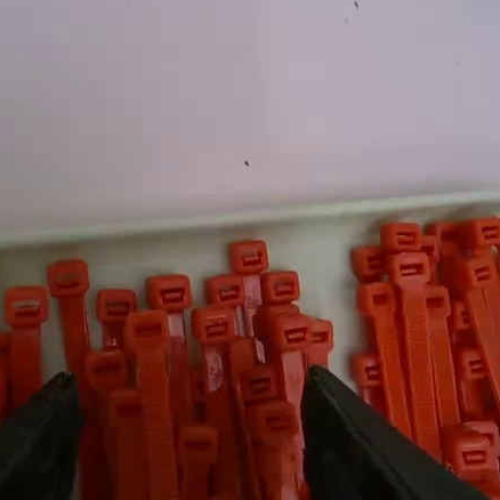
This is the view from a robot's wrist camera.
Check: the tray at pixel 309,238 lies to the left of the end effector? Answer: nope
